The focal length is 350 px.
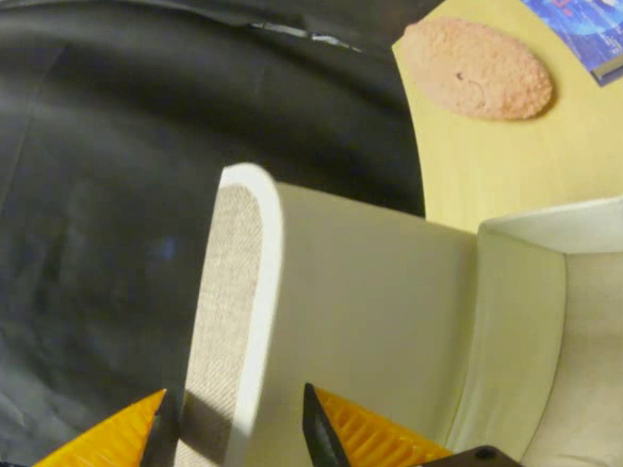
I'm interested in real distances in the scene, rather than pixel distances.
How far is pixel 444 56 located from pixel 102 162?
1.527ft

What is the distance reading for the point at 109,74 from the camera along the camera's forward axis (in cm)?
45.0

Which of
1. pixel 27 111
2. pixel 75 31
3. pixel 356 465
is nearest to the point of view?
pixel 356 465

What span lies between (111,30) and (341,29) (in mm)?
446

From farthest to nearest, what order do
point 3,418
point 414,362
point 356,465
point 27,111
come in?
1. point 27,111
2. point 3,418
3. point 414,362
4. point 356,465

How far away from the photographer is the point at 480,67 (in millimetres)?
281

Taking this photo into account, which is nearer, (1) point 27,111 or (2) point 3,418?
(2) point 3,418

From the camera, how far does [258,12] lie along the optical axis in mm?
553

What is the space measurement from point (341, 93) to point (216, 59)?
0.233m

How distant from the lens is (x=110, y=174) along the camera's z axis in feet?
1.389

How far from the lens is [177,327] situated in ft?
1.382

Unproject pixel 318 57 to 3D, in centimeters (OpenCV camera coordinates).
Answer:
(3.3, -39.3, 60.6)

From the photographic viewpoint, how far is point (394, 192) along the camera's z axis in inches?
23.53

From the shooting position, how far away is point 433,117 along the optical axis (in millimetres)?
489

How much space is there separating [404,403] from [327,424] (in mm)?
64

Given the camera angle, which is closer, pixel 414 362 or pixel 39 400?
pixel 414 362

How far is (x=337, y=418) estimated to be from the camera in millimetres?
108

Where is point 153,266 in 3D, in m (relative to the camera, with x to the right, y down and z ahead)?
(-0.207, 0.049, 0.426)

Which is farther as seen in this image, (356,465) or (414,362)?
(414,362)

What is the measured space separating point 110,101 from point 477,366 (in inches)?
22.94

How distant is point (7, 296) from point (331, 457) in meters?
0.461

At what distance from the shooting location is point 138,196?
436 millimetres

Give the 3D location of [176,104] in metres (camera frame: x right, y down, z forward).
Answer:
(-0.201, -0.238, 0.485)
